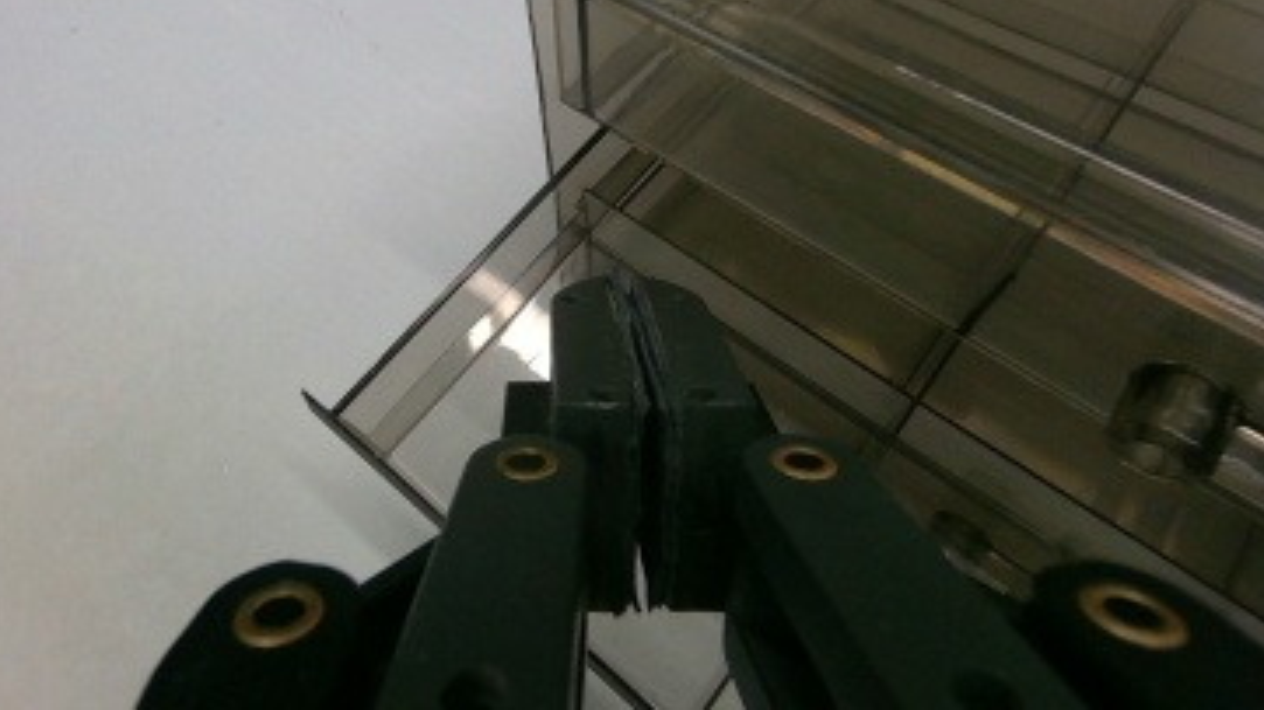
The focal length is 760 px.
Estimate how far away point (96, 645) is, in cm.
16.9
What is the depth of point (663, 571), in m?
0.08
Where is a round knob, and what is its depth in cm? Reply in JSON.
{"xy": [1167, 417], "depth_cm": 8.7}
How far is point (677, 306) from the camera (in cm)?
9.7
